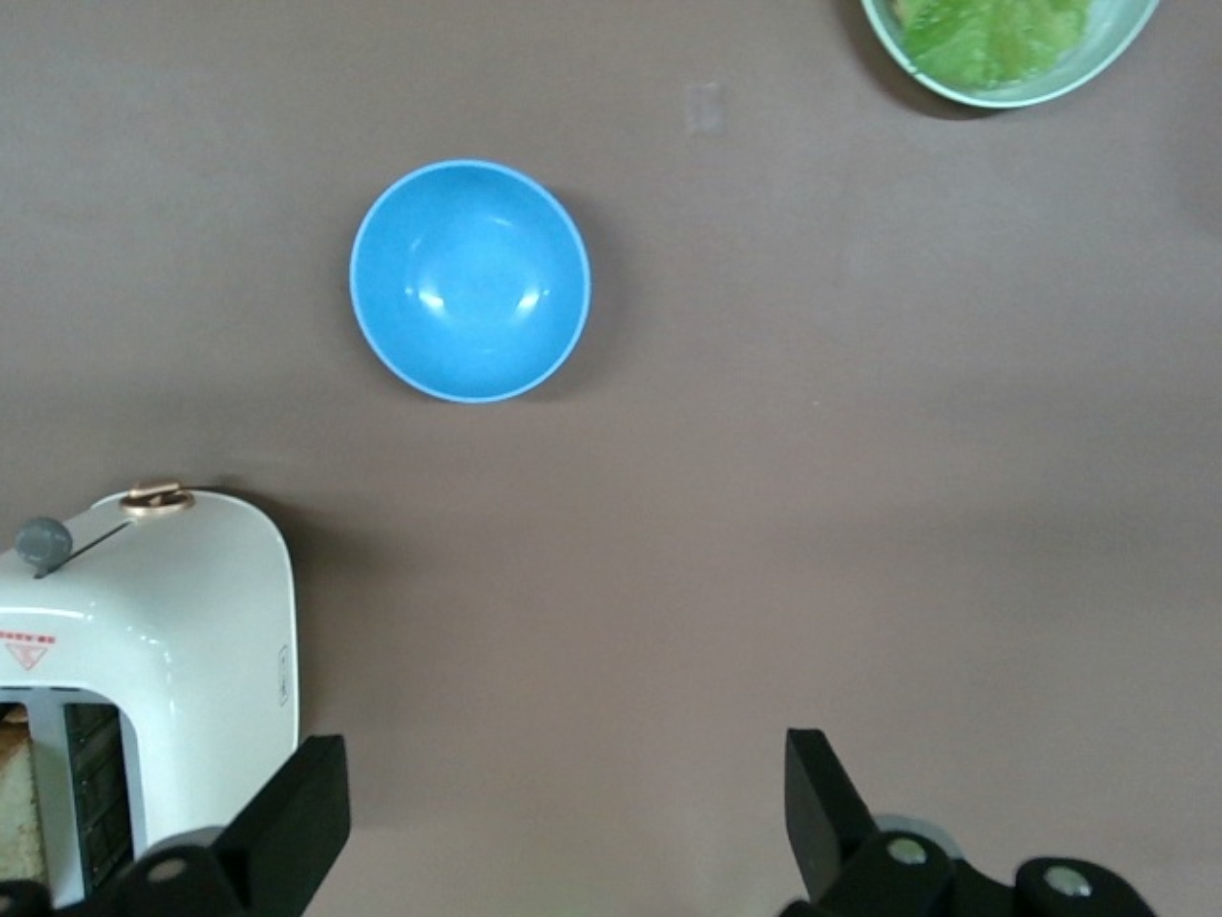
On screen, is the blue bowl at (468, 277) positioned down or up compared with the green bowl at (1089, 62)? down
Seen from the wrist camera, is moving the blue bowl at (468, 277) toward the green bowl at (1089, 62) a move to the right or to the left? right
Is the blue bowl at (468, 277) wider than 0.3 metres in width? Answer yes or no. no
